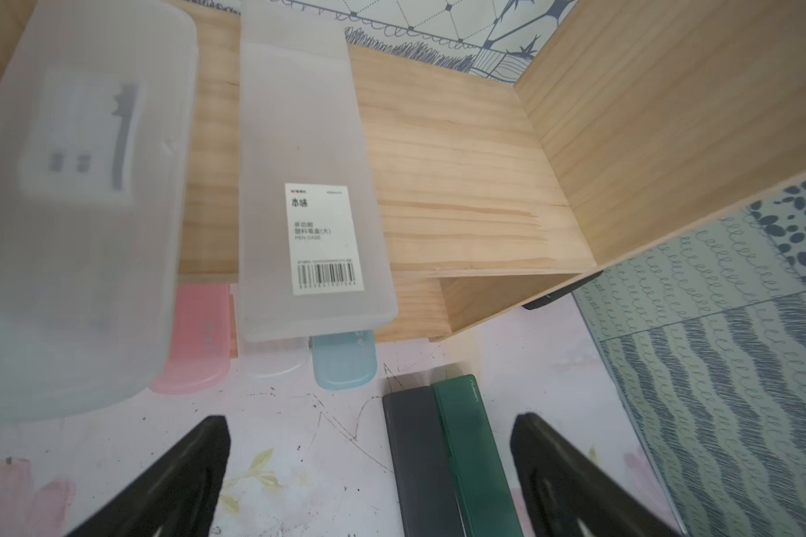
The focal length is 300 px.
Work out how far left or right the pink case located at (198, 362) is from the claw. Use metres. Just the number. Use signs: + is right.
-0.172
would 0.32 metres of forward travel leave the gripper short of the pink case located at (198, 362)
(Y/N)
N
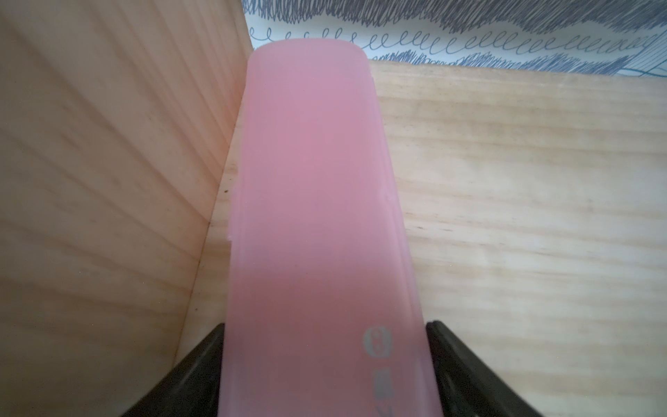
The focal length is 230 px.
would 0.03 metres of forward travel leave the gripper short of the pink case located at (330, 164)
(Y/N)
Y
